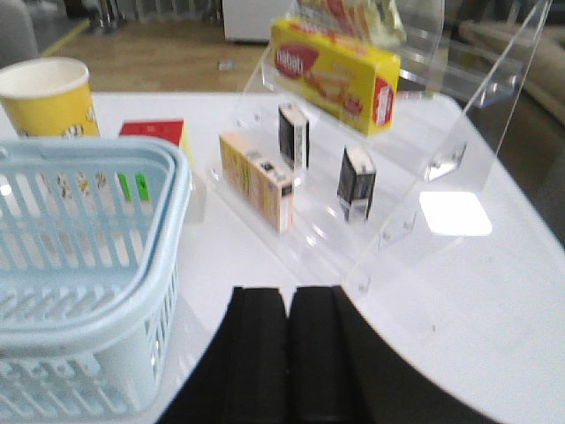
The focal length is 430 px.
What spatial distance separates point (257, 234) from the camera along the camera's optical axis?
1.920ft

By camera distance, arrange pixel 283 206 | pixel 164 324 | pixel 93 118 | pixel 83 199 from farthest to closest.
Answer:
pixel 93 118
pixel 283 206
pixel 83 199
pixel 164 324

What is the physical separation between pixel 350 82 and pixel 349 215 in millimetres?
148

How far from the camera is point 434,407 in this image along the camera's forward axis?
0.069m

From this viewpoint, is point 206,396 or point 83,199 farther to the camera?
point 83,199

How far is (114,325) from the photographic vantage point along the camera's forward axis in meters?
0.261

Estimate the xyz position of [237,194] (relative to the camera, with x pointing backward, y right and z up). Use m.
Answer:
(-0.645, -0.062, 0.010)

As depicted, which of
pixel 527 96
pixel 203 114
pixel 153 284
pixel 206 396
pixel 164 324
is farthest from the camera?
pixel 527 96

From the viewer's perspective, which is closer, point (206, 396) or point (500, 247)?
point (206, 396)

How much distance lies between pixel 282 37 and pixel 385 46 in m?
0.140

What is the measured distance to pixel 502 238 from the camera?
58.2 cm

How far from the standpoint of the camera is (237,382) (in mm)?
78

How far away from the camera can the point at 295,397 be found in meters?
0.078

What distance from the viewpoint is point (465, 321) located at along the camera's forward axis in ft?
1.568

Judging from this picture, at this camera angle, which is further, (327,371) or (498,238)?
(498,238)

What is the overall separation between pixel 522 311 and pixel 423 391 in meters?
0.492

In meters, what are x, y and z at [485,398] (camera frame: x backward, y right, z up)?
(-0.410, 0.193, -0.184)

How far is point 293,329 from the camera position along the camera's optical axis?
97 mm

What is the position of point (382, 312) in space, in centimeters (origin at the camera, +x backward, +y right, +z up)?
(-48.8, 11.5, -12.3)

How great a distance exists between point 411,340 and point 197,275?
0.255 meters

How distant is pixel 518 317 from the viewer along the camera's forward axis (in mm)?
483

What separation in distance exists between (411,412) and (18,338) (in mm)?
250

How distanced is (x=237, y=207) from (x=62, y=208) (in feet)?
0.789
